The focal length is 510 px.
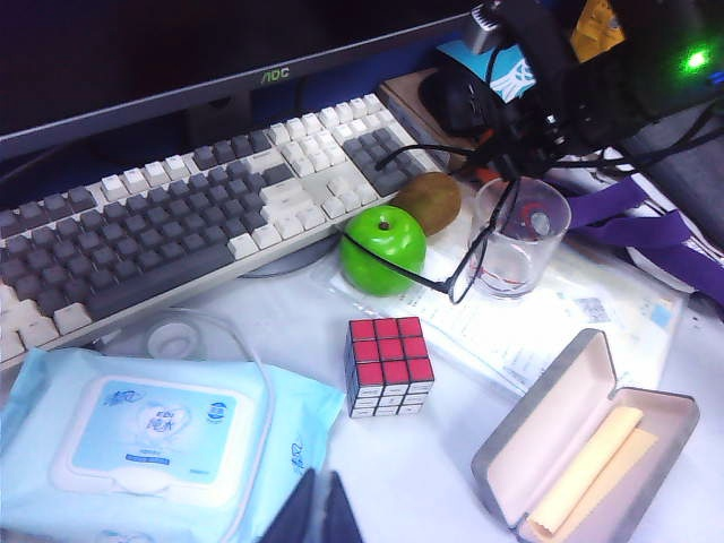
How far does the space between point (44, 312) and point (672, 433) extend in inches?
18.84

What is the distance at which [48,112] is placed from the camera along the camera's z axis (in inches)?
11.79

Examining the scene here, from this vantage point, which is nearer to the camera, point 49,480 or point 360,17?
point 49,480

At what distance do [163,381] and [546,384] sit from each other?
0.279 metres

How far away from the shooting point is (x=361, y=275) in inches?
17.68

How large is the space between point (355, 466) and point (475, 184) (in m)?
0.348

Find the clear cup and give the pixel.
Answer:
(517, 236)

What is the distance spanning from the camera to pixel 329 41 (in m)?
0.391

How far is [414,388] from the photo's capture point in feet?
1.245

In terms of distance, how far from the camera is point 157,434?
34.0 cm

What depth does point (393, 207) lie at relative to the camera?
1.521 feet

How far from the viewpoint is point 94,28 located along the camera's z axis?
282mm

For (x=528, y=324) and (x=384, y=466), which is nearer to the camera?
(x=384, y=466)

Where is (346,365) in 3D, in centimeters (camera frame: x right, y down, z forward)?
(-2.1, 7.8, 42.7)

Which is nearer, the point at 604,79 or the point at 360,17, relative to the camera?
the point at 604,79

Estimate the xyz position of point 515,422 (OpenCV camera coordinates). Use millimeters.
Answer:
(102, 106, 366)

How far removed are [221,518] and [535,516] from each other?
0.732ft

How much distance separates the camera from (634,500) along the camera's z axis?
359mm
